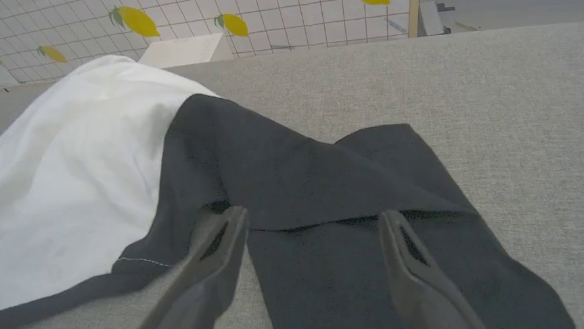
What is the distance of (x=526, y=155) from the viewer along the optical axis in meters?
0.198

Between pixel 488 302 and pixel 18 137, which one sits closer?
pixel 488 302

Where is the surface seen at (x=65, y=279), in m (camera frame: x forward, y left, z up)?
(0.206, 0.143, -0.073)

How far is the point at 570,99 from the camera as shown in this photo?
0.728ft

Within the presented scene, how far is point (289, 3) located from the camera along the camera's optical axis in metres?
0.785

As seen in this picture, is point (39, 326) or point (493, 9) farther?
point (493, 9)

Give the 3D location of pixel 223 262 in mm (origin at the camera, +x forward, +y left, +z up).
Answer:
(80, 17, -24)

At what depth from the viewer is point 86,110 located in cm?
23.5

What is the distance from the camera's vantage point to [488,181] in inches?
7.54

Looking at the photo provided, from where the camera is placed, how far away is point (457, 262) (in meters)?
0.156

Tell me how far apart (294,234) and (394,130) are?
96 millimetres

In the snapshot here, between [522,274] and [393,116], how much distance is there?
0.432 ft

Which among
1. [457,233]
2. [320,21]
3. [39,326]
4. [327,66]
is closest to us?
[457,233]

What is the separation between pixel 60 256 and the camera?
21.8 cm

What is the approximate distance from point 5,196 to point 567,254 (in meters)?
0.350

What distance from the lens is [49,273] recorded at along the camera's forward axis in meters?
0.212

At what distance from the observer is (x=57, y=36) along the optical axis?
96.6 centimetres

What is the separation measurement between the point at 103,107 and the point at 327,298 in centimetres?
19.2

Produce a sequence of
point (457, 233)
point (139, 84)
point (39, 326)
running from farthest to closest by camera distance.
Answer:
point (139, 84) → point (39, 326) → point (457, 233)

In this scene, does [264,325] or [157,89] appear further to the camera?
[157,89]

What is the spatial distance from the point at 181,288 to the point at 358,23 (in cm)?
82.5

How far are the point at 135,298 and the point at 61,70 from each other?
1150mm

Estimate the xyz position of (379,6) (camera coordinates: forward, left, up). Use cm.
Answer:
(75.4, -19.5, 34.9)
